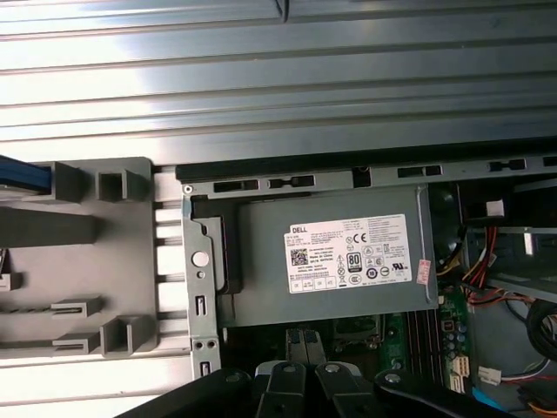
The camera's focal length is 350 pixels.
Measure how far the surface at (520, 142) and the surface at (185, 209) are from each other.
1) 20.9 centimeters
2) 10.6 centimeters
1)
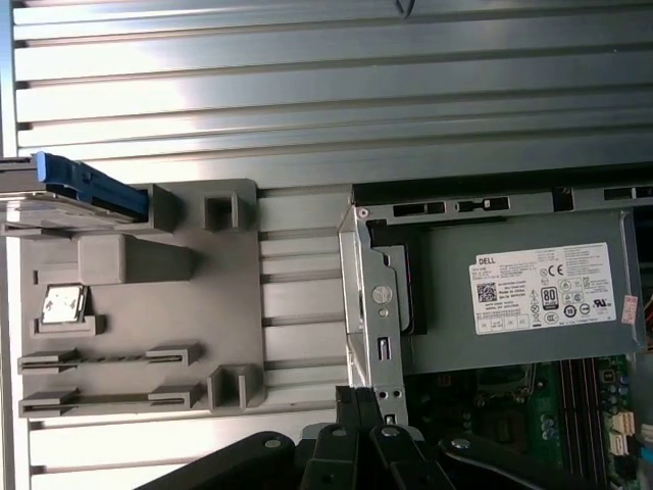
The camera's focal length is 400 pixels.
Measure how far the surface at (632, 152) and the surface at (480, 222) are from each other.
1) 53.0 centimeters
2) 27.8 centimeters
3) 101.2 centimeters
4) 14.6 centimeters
2)
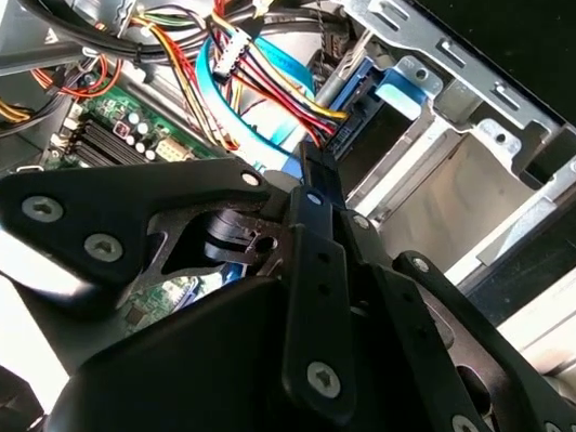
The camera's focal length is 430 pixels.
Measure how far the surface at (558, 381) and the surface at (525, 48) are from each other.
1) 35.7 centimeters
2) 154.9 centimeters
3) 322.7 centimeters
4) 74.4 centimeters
1)
